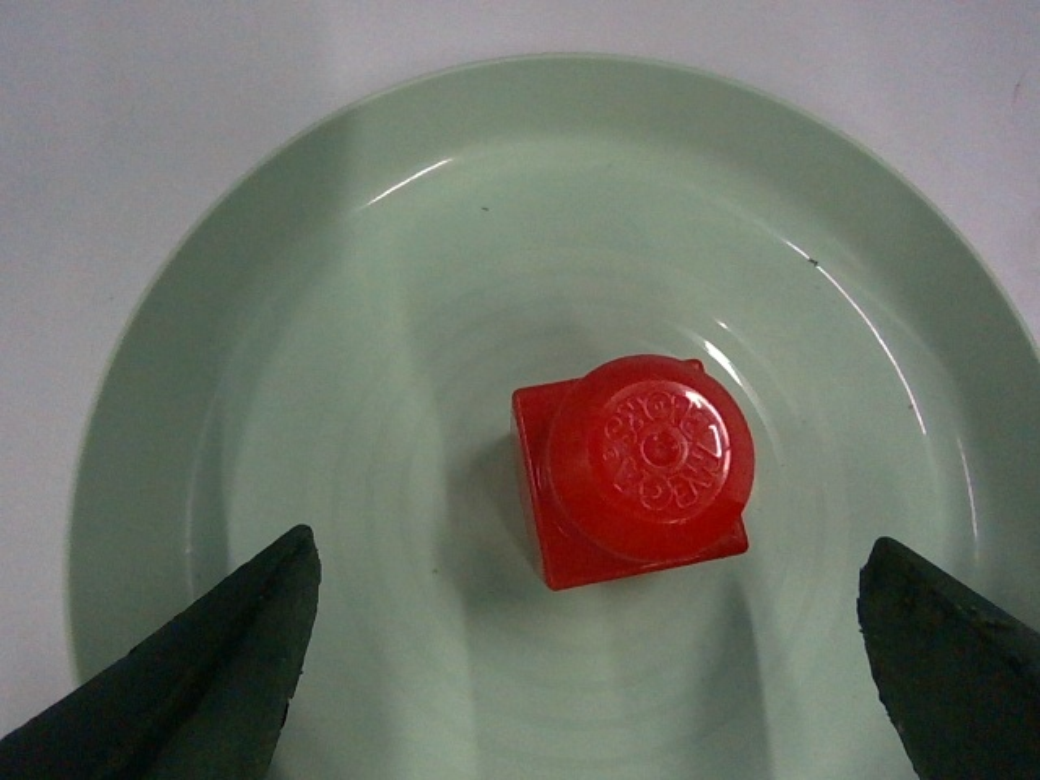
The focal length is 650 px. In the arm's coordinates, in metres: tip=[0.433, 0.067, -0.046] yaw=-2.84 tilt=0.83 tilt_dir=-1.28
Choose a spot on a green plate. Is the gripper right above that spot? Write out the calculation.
Green plate: pixel (493, 228)
Where the gripper would land: (589, 548)
Offset right in the picture ≈ -0.018 m
Offset up in the picture ≈ 0.073 m
Picture right, in the arm's axes = (cos(yaw), sin(yaw)) = (cos(-2.84), sin(-2.84)) = (-0.955, -0.297)
Picture up, in the arm's axes = (-sin(yaw), cos(yaw)) = (0.297, -0.955)
Move = offset right × picture right + offset up × picture up = -0.018 × (-0.955, -0.297) + 0.073 × (0.297, -0.955) = (0.039, -0.064) m
Goal = tip + move = (0.433, 0.067) + (0.039, -0.064) = (0.472, 0.003) m
Distance to move = √(0.039² + (-0.064)²) = 0.075 m
Lined up (within 0.02 m)? 0.075 ≥ 0.02, so no
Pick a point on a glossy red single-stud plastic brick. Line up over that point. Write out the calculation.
Glossy red single-stud plastic brick: pixel (637, 450)
Where the gripper would land: (589, 548)
Offset right in the picture ≈ 0.005 m
Offset up in the picture ≈ 0.010 m
Picture right, in the arm's axes = (cos(yaw), sin(yaw)) = (cos(-2.84), sin(-2.84)) = (-0.955, -0.297)
Picture up, in the arm's axes = (-sin(yaw), cos(yaw)) = (0.297, -0.955)
Move = offset right × picture right + offset up × picture up = 0.005 × (-0.955, -0.297) + 0.010 × (0.297, -0.955) = (-0.002, -0.011) m
Goal = tip + move = (0.433, 0.067) + (-0.002, -0.011) = (0.431, 0.056) m
Distance to move = √((-0.002)² + (-0.011)²) = 0.011 m
Lined up before moving (within 0.02 m)? 0.011 < 0.02, so yes
